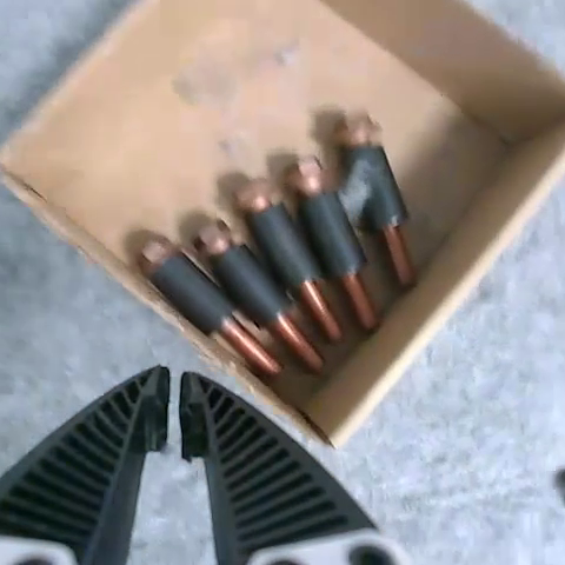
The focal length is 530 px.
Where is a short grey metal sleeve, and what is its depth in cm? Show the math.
Position in the image: (334, 241)
Edges: (314, 196), (349, 274)
Size in the image = √((349 − 314)² + (274 − 196)²) = 85 px
True size ≈ 3.6 cm
Distance = focal length × true size ÷ size in the image = 530 × 3.6 ÷ 85 = 22.4 cm
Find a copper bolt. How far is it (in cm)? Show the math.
Position in the image: (364, 308)
Edges: (348, 274), (373, 329)
Size in the image = √((373 − 348)² + (329 − 274)²) = 60 px
True size ≈ 2.5 cm
Distance = focal length × true size ÷ size in the image = 530 × 2.5 ÷ 60 = 22.1 cm
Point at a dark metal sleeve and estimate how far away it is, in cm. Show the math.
Position in the image: (248, 285)
Edges: (223, 253), (276, 318)
Size in the image = √((276 − 223)² + (318 − 253)²) = 84 px
True size ≈ 3.4 cm
Distance = focal length × true size ÷ size in the image = 530 × 3.4 ÷ 84 = 21.5 cm
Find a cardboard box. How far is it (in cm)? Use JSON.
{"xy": [199, 93], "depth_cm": 24.3}
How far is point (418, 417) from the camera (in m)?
0.23
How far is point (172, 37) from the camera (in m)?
0.22
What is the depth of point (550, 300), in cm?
23.3
